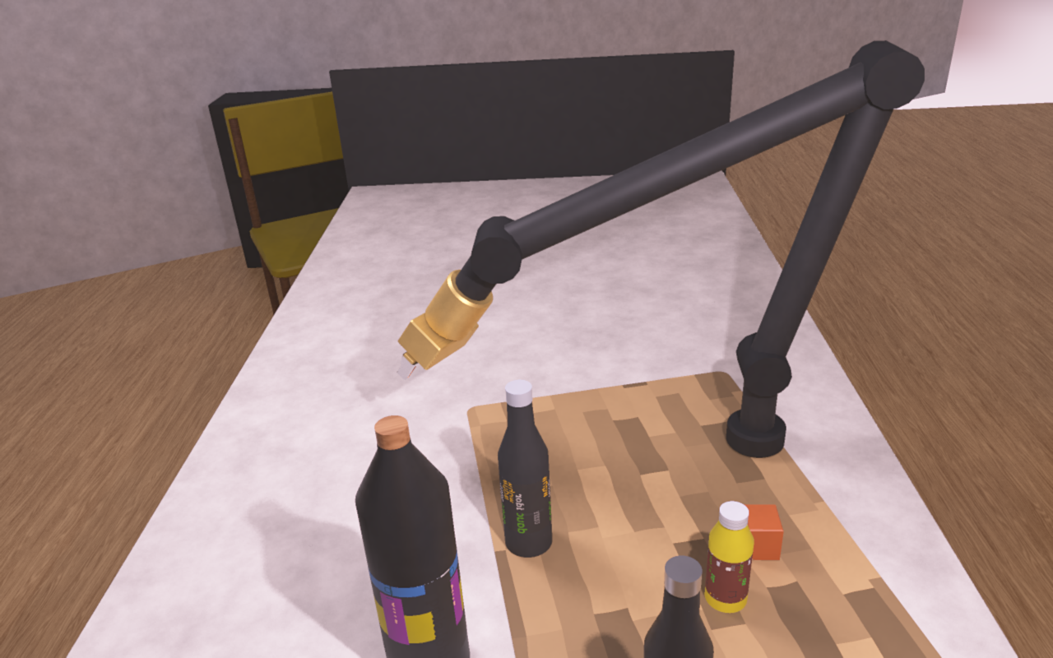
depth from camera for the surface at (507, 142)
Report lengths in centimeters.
218.5
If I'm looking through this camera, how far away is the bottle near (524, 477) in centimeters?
93.1
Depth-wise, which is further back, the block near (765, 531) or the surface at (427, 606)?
block near (765, 531)
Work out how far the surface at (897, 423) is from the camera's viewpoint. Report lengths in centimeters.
232.5
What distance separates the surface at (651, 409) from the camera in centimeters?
125.2
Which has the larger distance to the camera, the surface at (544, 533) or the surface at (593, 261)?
surface at (593, 261)
